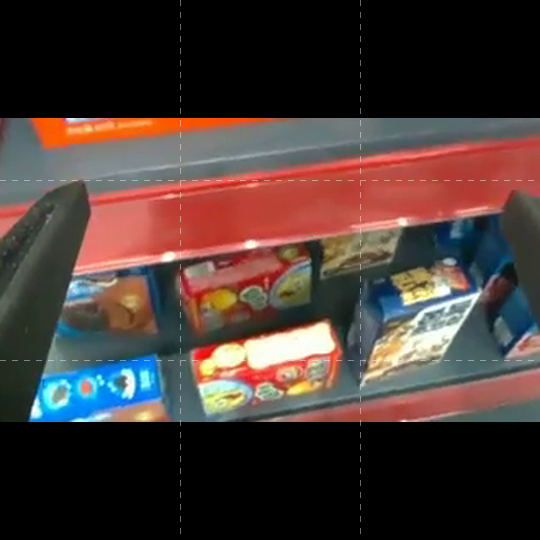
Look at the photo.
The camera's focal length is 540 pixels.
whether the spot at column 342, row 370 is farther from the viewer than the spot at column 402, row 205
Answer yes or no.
yes

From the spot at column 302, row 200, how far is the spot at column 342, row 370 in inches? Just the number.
16.0

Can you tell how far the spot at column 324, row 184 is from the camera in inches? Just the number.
11.7

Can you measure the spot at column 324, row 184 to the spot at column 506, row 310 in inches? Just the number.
18.8

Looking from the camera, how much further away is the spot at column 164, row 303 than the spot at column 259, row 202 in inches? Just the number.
16.6

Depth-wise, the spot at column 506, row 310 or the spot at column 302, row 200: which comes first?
spot at column 302, row 200

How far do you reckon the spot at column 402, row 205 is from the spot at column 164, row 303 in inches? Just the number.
18.3

